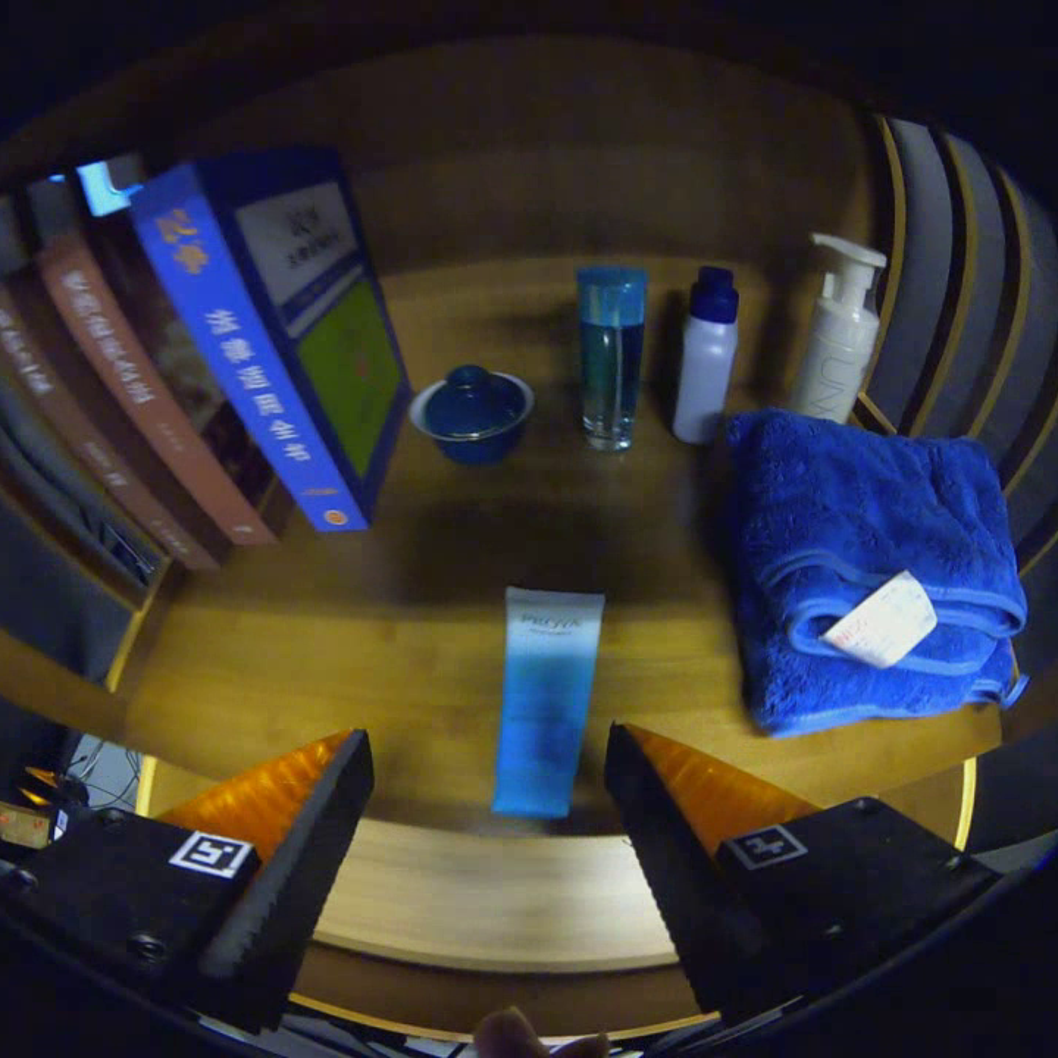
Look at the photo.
**Question:** What width must the gripper clear to close on the blue tube at (554, 619)?
**Answer:** 38 millimeters

**Question:** Which is the far one, the small white bottle at (710, 332) or the blue towel at (861, 504)?
**Answer:** That's the small white bottle.

